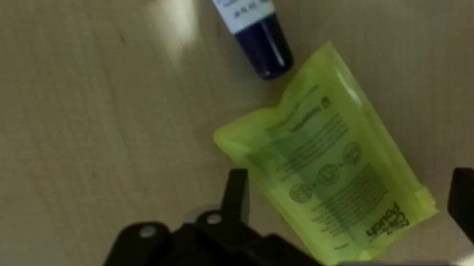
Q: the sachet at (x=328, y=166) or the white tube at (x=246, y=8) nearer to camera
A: the white tube
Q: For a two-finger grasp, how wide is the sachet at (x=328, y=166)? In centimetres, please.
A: 8.2 cm
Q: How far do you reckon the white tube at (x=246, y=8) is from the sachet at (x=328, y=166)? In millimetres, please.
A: 71 mm
